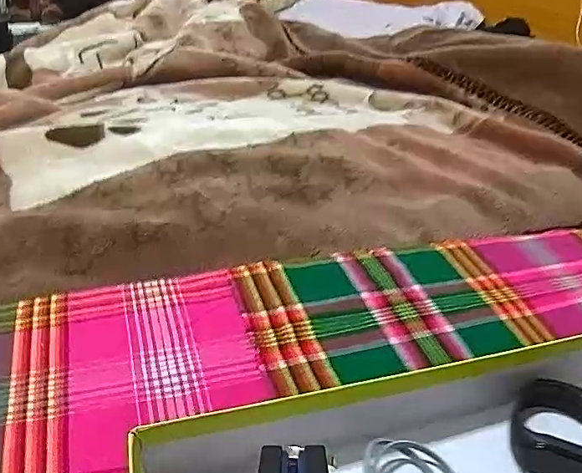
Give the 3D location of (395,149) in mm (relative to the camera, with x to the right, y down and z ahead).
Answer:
(140, -120, 679)

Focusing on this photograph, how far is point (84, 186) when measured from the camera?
52.1cm

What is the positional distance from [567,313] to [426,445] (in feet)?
0.525

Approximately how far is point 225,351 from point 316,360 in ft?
0.148

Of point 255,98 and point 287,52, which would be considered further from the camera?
point 287,52

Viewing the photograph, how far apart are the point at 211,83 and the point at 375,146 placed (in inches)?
14.42

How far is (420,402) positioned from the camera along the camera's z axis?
20.1cm

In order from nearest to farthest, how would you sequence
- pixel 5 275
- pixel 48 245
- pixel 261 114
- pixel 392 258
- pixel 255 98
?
pixel 392 258 → pixel 5 275 → pixel 48 245 → pixel 261 114 → pixel 255 98

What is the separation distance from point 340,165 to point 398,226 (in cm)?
14.0

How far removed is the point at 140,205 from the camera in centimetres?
49.5

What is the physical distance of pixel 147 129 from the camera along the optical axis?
0.643 meters

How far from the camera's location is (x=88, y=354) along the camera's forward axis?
0.238 meters

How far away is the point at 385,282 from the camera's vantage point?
30.7cm

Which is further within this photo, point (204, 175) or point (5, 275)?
point (204, 175)

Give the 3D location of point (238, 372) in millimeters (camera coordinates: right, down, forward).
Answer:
(-25, 64, 236)

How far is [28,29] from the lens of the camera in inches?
69.18

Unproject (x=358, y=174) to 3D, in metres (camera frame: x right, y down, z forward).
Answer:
(0.078, -0.074, 0.596)

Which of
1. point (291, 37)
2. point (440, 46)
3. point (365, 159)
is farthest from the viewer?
point (291, 37)

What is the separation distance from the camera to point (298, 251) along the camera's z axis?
0.451 m

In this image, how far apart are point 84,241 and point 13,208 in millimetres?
125

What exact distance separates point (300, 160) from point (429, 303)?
1.139 feet

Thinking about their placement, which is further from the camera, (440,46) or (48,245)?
(440,46)

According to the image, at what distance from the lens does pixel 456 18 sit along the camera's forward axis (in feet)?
4.528
